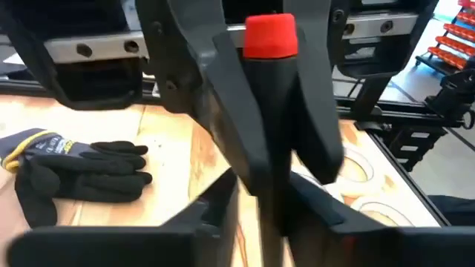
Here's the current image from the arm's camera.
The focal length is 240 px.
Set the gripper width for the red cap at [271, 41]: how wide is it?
Around 0.5in
